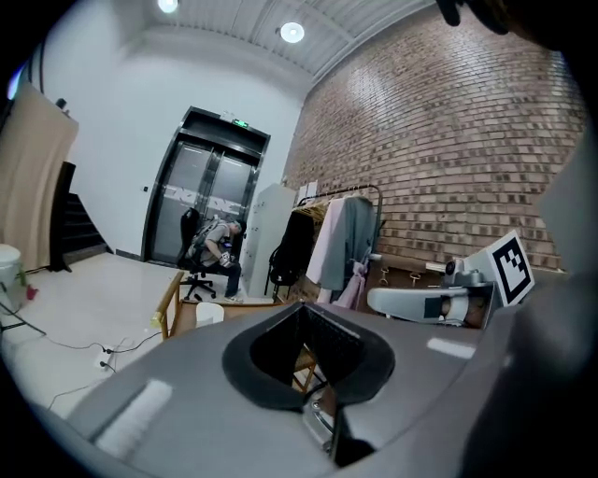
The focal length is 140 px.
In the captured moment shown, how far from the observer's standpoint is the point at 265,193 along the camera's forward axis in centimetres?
234.2

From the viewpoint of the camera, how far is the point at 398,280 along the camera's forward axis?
0.397m

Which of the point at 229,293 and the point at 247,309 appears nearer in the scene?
the point at 247,309

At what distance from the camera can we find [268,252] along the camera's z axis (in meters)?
2.107

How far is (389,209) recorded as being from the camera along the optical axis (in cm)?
94.5

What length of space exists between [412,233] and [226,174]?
3.219 meters

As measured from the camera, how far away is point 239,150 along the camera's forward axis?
2564 millimetres

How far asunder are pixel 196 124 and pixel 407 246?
3.892m

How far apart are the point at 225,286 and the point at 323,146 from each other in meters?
2.720

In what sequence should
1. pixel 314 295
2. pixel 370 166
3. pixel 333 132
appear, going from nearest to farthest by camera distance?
pixel 370 166
pixel 314 295
pixel 333 132

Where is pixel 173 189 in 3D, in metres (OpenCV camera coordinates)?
(-2.440, -0.893, 2.110)

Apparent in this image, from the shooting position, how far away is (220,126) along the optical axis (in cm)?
233.9

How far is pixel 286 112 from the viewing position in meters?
2.959

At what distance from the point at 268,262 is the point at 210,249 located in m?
0.875

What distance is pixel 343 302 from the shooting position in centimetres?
71.2

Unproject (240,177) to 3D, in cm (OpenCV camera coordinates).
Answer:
(-129.2, -125.5, 282.3)

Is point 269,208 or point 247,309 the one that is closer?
point 247,309

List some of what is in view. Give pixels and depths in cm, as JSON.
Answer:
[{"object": "small green sign", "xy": [240, 123], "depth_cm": 242.0}, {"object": "grey double doors", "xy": [209, 201], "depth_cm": 253.7}]
